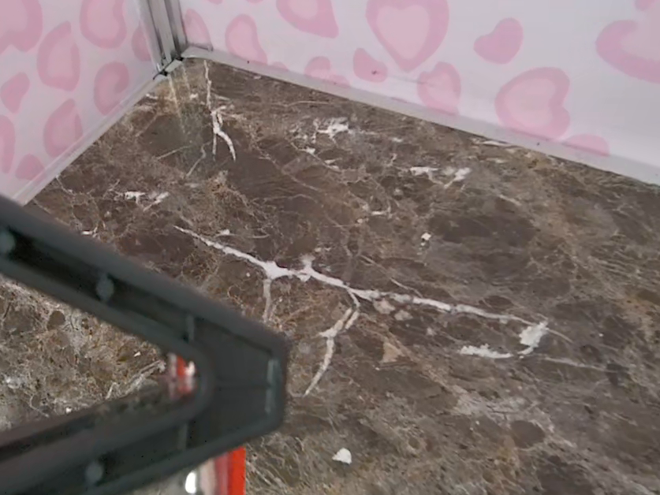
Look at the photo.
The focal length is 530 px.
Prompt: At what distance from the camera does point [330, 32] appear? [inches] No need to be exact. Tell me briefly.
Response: The distance from the camera to point [330, 32] is 22 in.

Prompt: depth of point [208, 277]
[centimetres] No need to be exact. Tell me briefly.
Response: Point [208, 277] has a depth from the camera of 41 cm.

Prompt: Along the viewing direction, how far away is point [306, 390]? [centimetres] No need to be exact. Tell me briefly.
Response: Relative to the camera, point [306, 390] sits at a depth of 35 cm.

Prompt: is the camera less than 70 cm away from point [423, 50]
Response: yes

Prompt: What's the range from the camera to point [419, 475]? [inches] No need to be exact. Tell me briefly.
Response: The estimated depth of point [419, 475] from the camera is 13 in.

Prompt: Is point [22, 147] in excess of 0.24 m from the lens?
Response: yes

